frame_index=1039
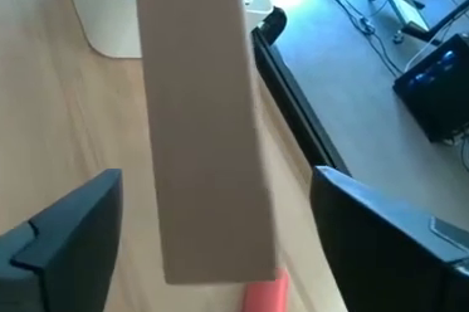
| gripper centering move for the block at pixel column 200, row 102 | left by 0.2 in, up by 0.8 in |
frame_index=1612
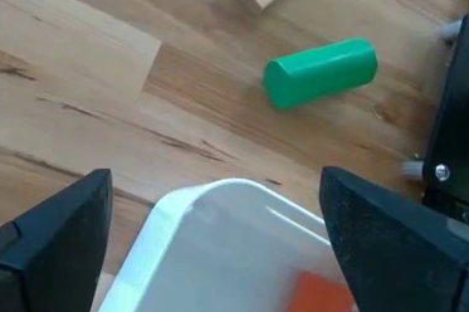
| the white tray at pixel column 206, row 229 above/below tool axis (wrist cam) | down by 3.6 in |
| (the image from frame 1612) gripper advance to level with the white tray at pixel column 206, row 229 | 4.1 in |
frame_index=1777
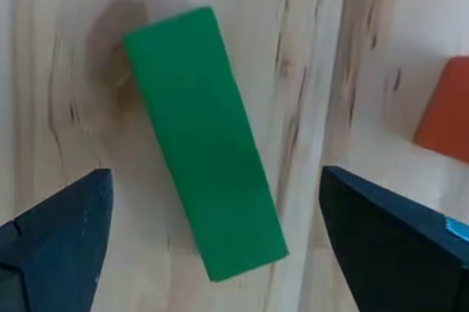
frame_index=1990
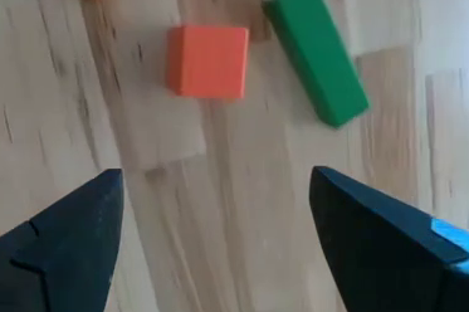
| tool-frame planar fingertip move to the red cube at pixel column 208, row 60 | left by 0.0 in, up by 0.6 in |
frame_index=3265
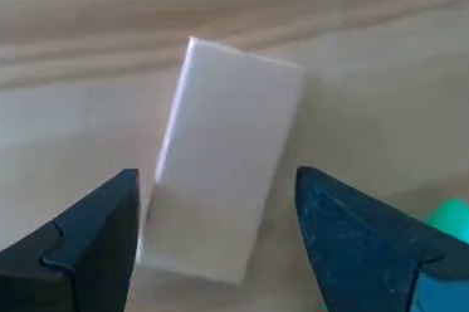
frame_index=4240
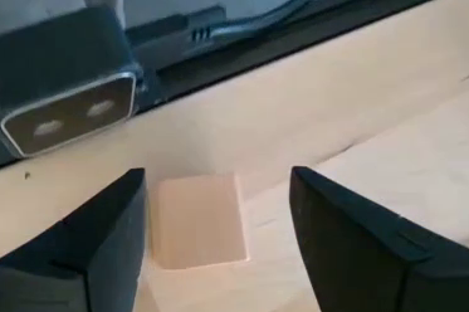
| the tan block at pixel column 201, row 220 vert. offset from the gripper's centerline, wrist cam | down by 1.1 in |
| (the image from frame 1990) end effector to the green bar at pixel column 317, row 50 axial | 4.1 in |
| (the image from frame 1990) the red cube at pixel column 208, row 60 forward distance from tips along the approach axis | 3.0 in |
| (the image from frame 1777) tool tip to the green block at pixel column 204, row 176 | 0.3 in |
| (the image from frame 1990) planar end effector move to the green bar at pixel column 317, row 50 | right by 2.2 in, up by 0.5 in |
